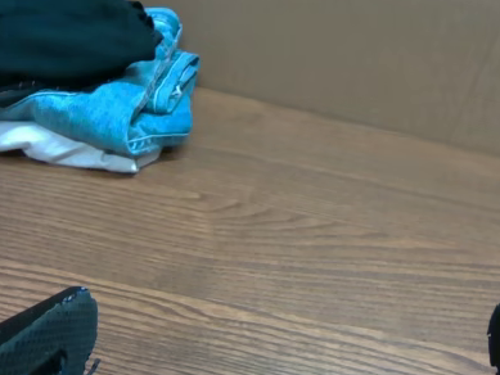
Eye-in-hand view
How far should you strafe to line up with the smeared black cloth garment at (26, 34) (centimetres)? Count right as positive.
-22.7

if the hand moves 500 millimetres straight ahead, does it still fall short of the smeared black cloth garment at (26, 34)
no

